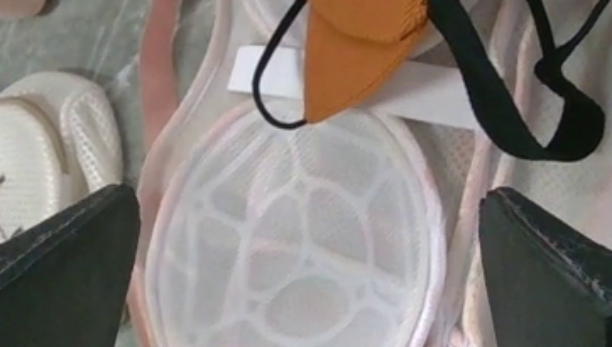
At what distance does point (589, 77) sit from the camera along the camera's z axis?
230mm

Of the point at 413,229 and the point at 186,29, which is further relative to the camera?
the point at 186,29

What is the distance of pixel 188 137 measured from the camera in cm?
36.0

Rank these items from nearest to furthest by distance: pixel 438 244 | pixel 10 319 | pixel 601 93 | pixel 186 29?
pixel 10 319 → pixel 601 93 → pixel 438 244 → pixel 186 29

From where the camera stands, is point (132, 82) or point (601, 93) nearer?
point (601, 93)

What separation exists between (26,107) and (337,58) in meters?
0.244

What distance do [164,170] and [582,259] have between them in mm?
281

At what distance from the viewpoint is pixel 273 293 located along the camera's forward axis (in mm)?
331

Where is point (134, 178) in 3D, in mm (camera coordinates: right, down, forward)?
(-96, 2, 418)

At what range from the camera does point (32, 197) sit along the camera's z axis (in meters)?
0.427

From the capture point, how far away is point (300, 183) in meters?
0.332

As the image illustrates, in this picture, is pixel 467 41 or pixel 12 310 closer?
pixel 12 310

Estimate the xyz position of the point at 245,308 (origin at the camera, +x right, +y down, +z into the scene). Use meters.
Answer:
(-0.027, 0.060, 0.335)

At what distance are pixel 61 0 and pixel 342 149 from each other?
28.2cm

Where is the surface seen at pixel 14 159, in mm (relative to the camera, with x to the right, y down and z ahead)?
(-174, -9, 445)

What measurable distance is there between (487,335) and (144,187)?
0.587 ft

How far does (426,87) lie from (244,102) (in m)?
0.096

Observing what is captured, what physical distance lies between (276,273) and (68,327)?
0.725 ft

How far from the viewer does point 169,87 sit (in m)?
0.409

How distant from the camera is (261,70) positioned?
334 millimetres

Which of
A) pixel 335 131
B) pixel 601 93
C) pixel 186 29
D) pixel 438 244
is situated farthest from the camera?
pixel 186 29

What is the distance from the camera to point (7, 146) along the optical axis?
0.453 meters

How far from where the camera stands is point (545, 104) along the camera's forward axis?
9.70 inches
